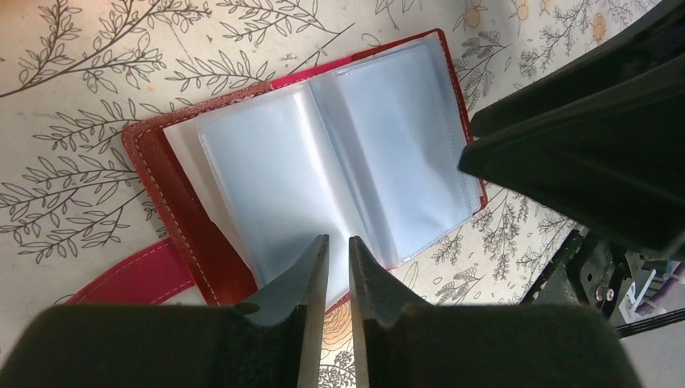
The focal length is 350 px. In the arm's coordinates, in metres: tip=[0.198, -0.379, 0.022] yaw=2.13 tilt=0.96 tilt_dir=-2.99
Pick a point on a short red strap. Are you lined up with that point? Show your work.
Short red strap: at (150, 276)
Where the gripper would land if it went straight down: (324, 237)
Error right in the picture ~ -0.072 m
Error up in the picture ~ -0.011 m
Picture right, in the arm's axes = (cos(yaw), sin(yaw)) = (cos(2.13), sin(2.13)) = (-0.531, 0.848)
Picture up, in the arm's axes = (-sin(yaw), cos(yaw)) = (-0.848, -0.531)
Move = error right * picture right + error up * picture up = -0.072 * (-0.531, 0.848) + (-0.011) * (-0.848, -0.531) = (0.048, -0.055) m
Goal = tip + move = (0.198, -0.379) + (0.048, -0.055) = (0.246, -0.434) m
Distance to move = sqrt(0.048**2 + (-0.055)**2) = 0.073 m
Lined up (within 0.02 m)? 0.073 >= 0.02, so no
